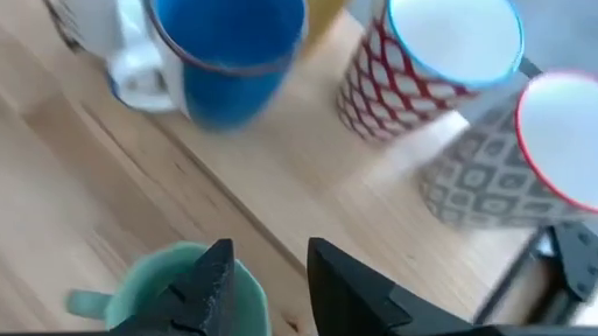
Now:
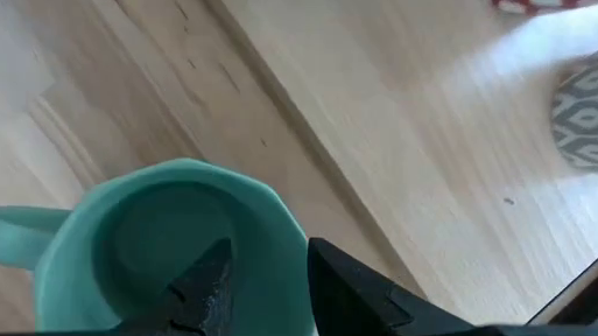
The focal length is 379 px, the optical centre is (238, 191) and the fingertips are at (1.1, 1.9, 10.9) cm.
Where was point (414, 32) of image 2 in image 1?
[317, 159]
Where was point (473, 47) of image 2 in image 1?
[359, 164]
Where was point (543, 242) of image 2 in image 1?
[446, 282]
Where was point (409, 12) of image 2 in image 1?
[313, 149]
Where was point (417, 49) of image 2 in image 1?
[322, 170]
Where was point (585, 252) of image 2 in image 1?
[481, 286]
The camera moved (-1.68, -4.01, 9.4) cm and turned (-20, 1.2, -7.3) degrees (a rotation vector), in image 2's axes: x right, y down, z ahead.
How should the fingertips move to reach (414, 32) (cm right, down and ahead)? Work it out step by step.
Match in image 1: (317, 159)
Lens distortion: small
Without the rotation = (317, 159) rotated by (20, -1.2, 7.3) degrees = (328, 28)
Shift in x = 328 - 414 = -86 px
Pixels from centre = 328 - 238 = 90 px
Depth = (focal length * move right - pixels from centre * move ahead) / shift = (379 * (-1.68) - 90 * 9.4) / (-86) = (-636.72 - 846) / (-86) = -1482.72 / (-86) = 17.2 cm
Right of the camera = (x - centre x) * depth / focal length = (414 - 238) * 17.2 / 379 = 8.0 cm
Down from the camera = (y - centre y) * depth / focal length = (32 - 191) * 17.2 / 379 = -7.2 cm
Offset = (right, down, depth) - fingertips = (8.0, -7.2, 17.2) - (1.1, 1.9, 10.9) = (6.9, -9.1, 6.3) cm
Would the fingertips close on that exact spot? no
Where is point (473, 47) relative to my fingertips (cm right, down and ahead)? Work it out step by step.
Match in image 1: (359, 164)
Lens distortion: small
Without the rotation = (359, 164) rotated by (20, -1.2, 7.3) degrees = (372, 40)
Shift in x = 372 - 473 = -101 px
Pixels from centre = 372 - 238 = 134 px
Depth = (focal length * move right - pixels from centre * move ahead) / shift = (379 * (-1.68) - 134 * 9.4) / (-101) = (-636.72 - 1259.6) / (-101) = -1896.32 / (-101) = 18.8 cm
Right of the camera ~ 11.8 cm
Down from the camera ~ -7.2 cm
Offset = (right, down, depth) - fingertips = (11.8, -7.2, 18.8) - (1.1, 1.9, 10.9) = (10.7, -9.1, 7.9) cm
Would the fingertips close on that exact spot? no
